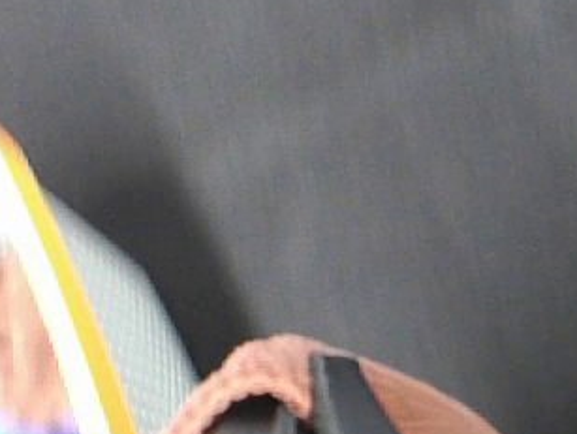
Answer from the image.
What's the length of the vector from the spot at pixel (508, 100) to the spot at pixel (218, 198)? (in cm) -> 19.0 centimetres
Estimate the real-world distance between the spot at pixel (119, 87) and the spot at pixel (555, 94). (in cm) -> 29.3 centimetres
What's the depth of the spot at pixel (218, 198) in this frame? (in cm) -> 59.0 centimetres
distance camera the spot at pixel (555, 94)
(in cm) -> 55.3 centimetres
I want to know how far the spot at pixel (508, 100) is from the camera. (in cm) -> 56.1 centimetres
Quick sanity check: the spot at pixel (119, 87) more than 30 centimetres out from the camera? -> Yes
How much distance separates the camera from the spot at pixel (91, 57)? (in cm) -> 66.1 centimetres
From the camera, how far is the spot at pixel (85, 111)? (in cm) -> 64.5 centimetres
